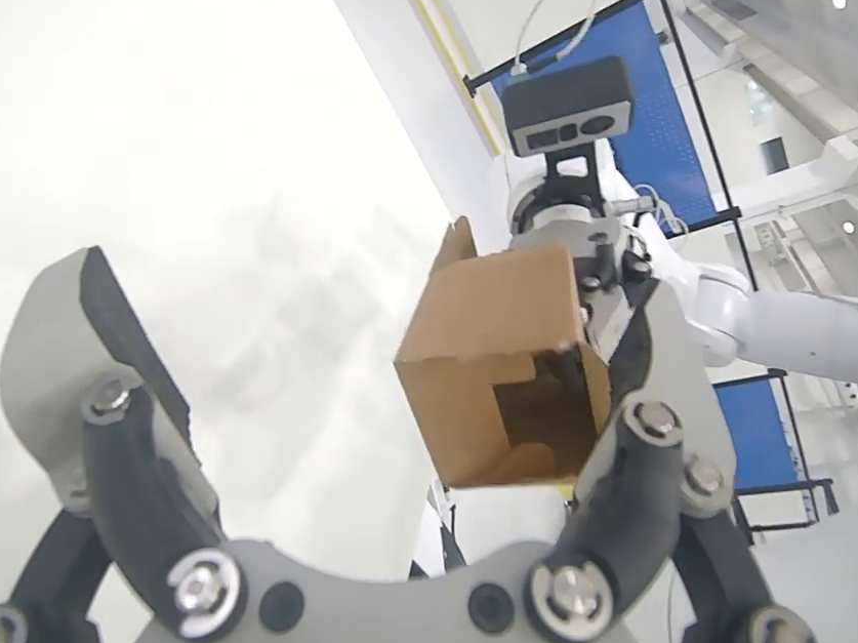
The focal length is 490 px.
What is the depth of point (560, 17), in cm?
270.8
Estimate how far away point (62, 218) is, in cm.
28.4
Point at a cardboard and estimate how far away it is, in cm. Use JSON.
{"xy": [501, 378], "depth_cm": 20.5}
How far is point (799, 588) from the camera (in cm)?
36.6
